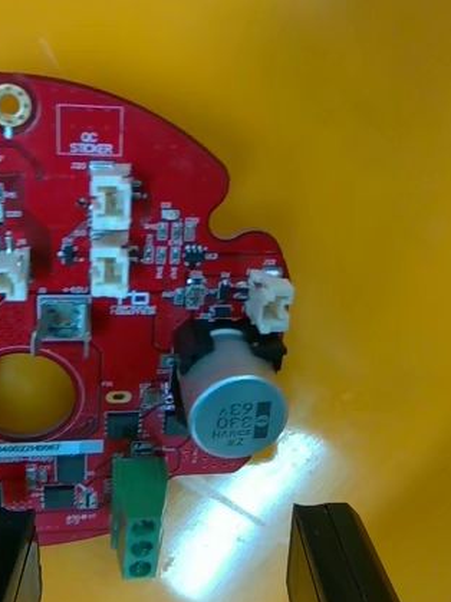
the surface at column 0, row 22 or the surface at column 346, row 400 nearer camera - the surface at column 0, row 22
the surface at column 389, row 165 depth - 10.8 cm
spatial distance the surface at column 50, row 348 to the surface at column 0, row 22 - 5.4 cm
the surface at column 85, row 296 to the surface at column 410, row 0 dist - 7.7 cm
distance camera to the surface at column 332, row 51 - 9.9 cm
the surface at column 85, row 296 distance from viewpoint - 9.1 cm
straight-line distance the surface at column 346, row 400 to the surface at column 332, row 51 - 6.9 cm
